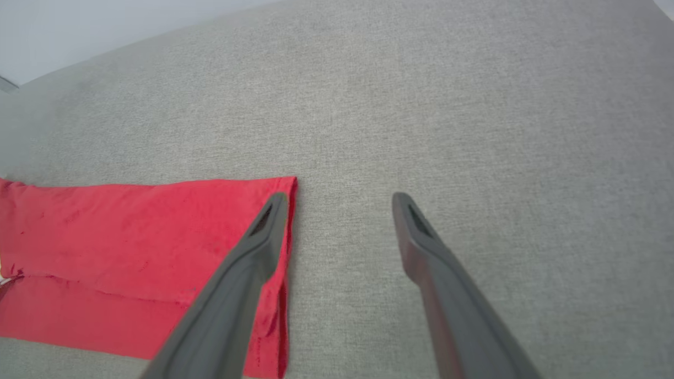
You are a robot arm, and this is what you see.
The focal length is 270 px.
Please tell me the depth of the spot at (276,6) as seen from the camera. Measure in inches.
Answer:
13.7 inches
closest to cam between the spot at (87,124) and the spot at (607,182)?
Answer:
The spot at (607,182)
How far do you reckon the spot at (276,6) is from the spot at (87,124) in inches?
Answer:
11.4 inches
